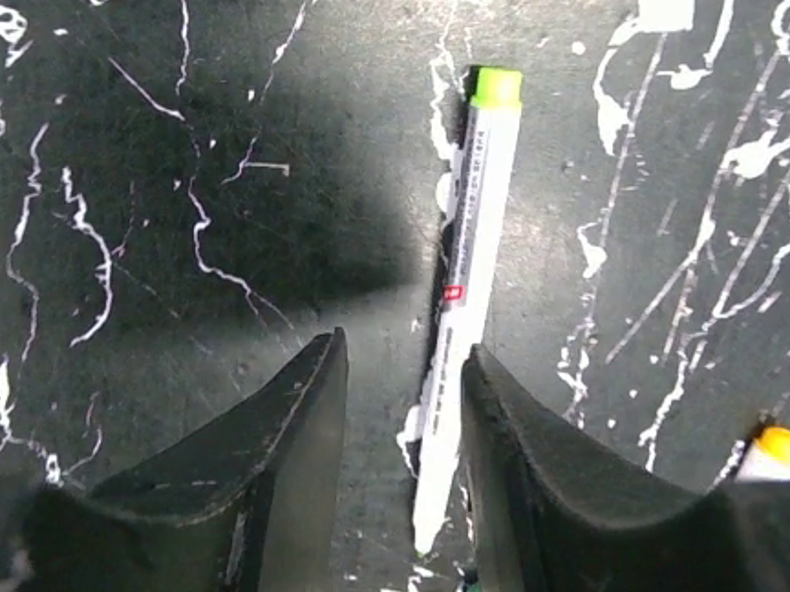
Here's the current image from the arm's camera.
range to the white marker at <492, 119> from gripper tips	52mm
